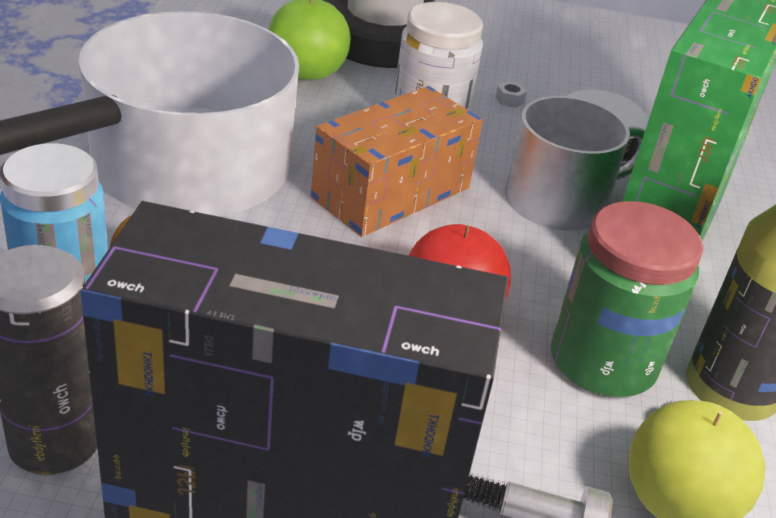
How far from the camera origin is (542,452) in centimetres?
62.8

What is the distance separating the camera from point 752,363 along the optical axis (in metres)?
0.641

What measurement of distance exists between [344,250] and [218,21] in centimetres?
49.6

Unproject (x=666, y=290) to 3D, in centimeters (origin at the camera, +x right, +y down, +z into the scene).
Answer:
(17.3, 1.9, 61.2)

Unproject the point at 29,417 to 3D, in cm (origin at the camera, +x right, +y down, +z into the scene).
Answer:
(-19.5, 8.6, 53.7)

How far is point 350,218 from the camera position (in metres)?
0.783

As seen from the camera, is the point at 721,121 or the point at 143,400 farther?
the point at 721,121

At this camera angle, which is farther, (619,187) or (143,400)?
(619,187)

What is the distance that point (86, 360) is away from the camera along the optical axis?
539 mm

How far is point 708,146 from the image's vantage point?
672 mm

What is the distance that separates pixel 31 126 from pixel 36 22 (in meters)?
2.137

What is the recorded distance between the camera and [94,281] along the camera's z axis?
378 mm

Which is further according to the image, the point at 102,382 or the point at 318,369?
the point at 102,382

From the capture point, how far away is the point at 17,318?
0.491 meters

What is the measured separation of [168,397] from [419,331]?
0.356 ft

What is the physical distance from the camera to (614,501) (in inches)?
23.80

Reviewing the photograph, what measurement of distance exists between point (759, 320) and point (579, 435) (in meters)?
0.135
